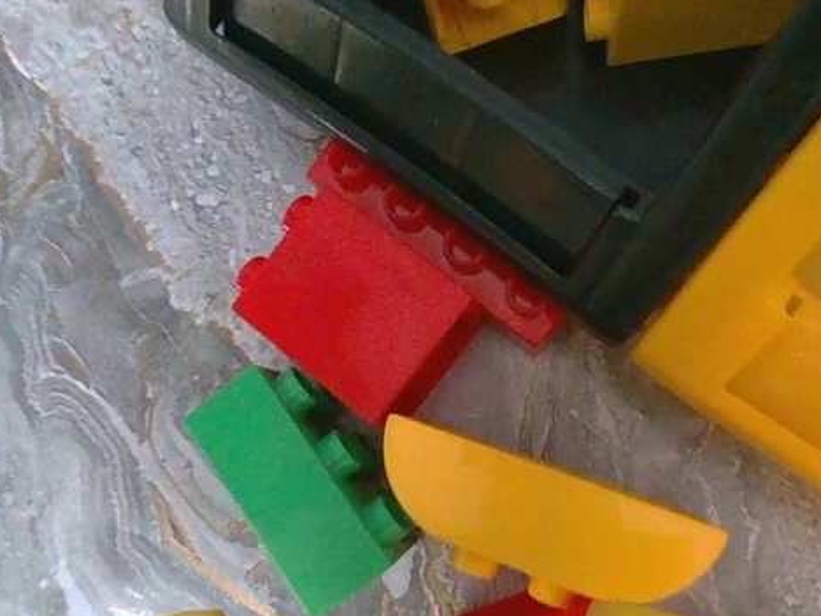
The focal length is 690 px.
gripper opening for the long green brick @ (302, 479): 1.1 in
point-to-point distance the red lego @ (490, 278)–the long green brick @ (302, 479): 2.2 in
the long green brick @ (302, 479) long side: 1.9 in
